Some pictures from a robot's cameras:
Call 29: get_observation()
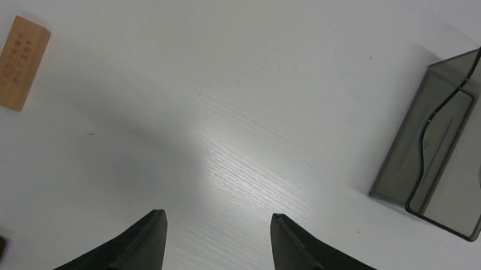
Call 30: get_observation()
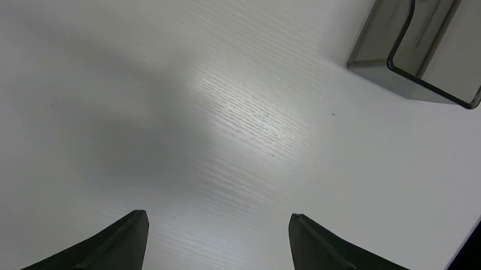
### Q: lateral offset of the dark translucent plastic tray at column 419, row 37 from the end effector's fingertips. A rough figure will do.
right 173 mm

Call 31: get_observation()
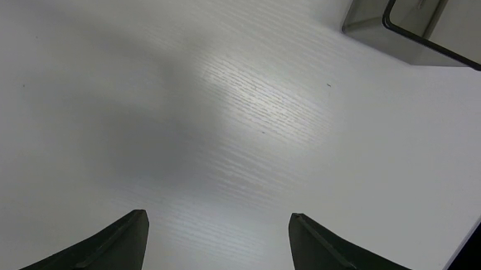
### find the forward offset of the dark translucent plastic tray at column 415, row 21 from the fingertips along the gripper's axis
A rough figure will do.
approx. 170 mm

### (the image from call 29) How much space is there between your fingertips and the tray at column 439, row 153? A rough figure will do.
approx. 316 mm

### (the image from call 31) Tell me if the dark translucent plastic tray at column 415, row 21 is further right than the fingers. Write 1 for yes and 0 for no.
1

